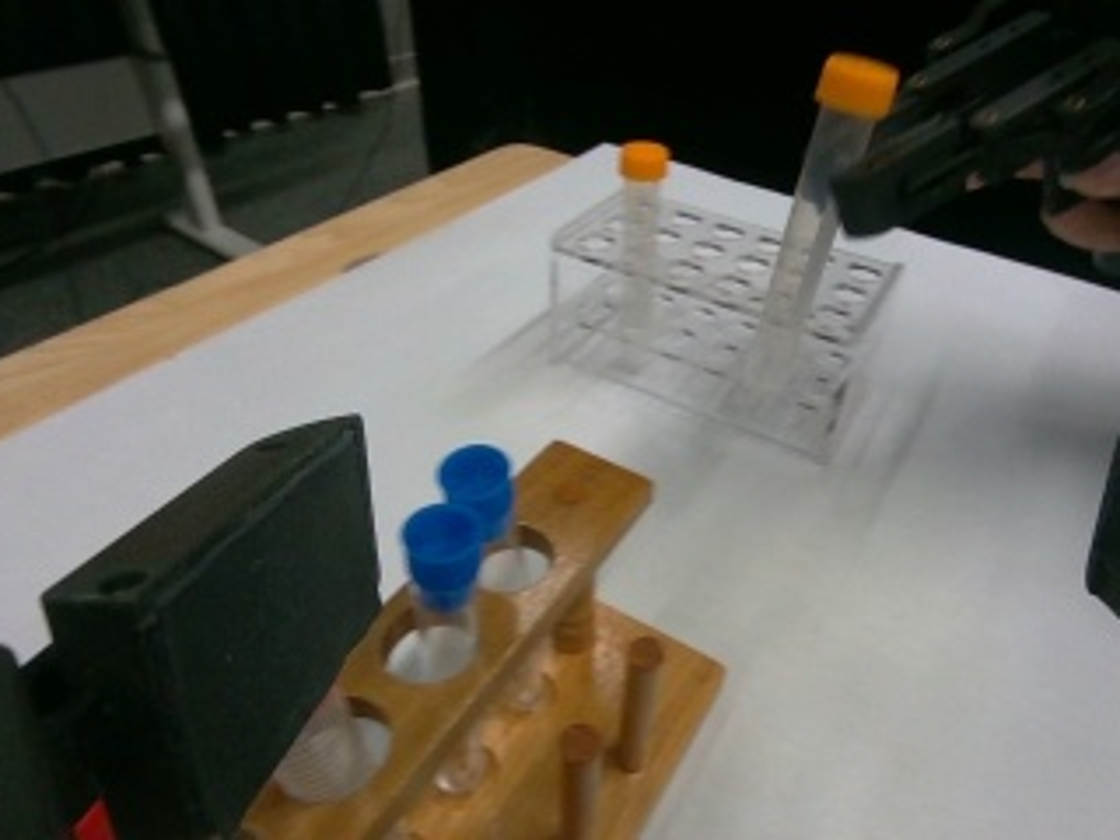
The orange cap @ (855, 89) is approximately 2 centimetres in width.
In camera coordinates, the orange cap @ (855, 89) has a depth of 21 centimetres.
